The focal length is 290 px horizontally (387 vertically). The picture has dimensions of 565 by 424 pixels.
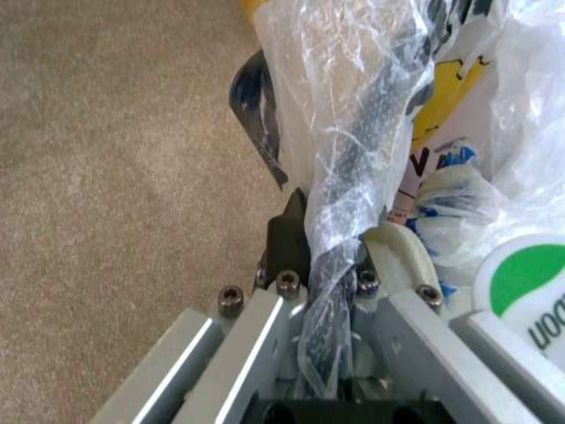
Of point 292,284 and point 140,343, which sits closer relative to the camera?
point 292,284

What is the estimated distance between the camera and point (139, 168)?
43.7cm

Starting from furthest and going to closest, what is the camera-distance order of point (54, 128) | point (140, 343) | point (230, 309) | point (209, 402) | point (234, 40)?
point (234, 40) > point (54, 128) > point (140, 343) > point (230, 309) > point (209, 402)

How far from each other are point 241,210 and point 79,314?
24.2 centimetres

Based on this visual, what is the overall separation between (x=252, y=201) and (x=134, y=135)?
0.662 ft

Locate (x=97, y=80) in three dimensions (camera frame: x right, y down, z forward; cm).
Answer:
(-29.7, -16.2, 45.9)

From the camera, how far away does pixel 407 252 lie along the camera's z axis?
0.112 m

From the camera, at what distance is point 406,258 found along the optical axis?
0.110m

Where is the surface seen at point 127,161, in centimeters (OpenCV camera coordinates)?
(-23.4, -6.0, 43.3)

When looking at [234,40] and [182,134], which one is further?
[234,40]

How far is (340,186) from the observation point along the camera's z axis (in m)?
0.104

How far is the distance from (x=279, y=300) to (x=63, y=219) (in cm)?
40.7

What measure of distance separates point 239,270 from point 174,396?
375mm

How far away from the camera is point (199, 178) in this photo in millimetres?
468

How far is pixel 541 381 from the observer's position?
67 millimetres

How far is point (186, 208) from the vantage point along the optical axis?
17.48 inches

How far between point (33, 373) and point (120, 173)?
212 mm

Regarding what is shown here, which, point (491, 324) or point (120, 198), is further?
point (120, 198)

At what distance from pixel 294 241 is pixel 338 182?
24 millimetres

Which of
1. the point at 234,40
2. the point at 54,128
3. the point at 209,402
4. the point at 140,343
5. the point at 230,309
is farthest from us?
the point at 234,40

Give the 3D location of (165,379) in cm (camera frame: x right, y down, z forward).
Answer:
(-2.9, 3.0, 7.0)

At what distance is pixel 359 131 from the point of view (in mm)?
103

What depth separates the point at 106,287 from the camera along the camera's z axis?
0.369 metres
